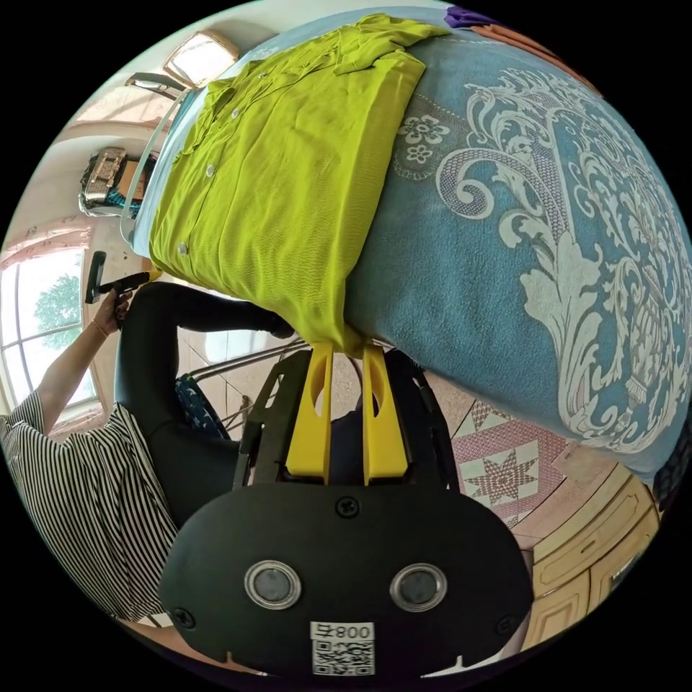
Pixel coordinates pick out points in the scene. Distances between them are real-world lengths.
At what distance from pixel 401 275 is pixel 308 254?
77 mm

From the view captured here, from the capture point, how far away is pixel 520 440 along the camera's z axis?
2.076 ft

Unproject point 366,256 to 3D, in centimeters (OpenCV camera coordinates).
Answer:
(1.4, -7.2, 14.4)

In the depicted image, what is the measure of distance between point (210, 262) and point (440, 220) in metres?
0.295

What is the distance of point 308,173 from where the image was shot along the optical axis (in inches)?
5.96

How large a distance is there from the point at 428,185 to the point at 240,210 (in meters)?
0.213

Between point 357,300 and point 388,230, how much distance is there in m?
0.060

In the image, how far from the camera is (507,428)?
0.659 metres

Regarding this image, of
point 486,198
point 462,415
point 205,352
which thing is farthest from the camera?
point 205,352

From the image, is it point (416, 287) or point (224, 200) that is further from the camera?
point (224, 200)

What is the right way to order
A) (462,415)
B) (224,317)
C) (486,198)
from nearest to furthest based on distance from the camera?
(486,198) → (224,317) → (462,415)

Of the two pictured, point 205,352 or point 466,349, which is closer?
point 466,349

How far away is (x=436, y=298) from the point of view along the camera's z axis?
0.128 metres

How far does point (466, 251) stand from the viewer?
0.114 m

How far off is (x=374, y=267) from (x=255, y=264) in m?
0.134

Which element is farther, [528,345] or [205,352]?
[205,352]

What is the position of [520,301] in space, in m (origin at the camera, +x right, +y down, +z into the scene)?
(0.115, -0.033, 0.103)

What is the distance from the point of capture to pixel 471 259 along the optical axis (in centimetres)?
11.3

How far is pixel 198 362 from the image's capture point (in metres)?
1.631

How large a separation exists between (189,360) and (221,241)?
2.169m

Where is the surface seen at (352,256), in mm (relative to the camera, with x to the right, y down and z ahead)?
(3, -70, 141)

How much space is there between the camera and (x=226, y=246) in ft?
0.677

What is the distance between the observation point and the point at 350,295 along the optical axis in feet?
0.520
